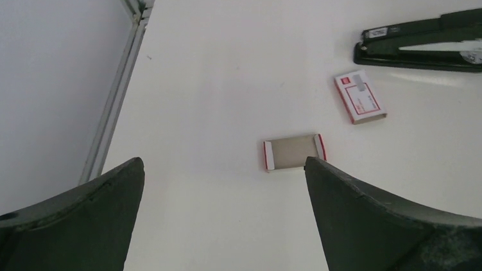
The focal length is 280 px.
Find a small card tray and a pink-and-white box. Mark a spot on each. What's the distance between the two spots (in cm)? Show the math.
Small card tray: at (294, 152), depth ≈ 32.7 cm
Pink-and-white box: at (359, 96), depth ≈ 33.7 cm
Offset across the image ≈ 10.6 cm
Depth offset = 33.7 - 32.7 = 1.0 cm
Total distance = √(offset across the image² + depth offset²) = √(10.6² + 1.0²) = 10.6 cm
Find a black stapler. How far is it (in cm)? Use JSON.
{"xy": [425, 39], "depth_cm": 32.5}
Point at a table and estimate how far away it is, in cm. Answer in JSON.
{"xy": [210, 52], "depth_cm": 43.9}
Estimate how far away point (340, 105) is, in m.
0.349
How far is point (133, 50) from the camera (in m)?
0.505
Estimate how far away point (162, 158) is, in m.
0.362
